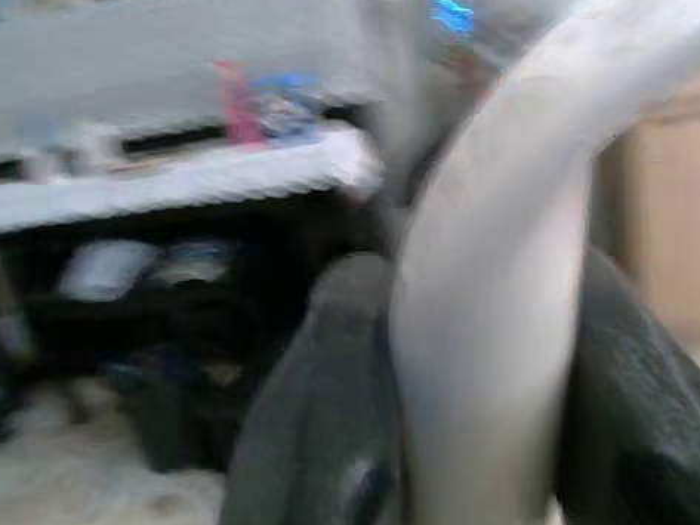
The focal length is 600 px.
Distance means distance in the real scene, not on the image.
Checking: how far is point (520, 253) from point (560, 431)? No need to be exact.
Around 1 inch.

What's the depth to point (542, 488)? No need to be exact.
Around 3 inches.

Depth reading at point (560, 431)? No need to be exact.
Around 3 inches.

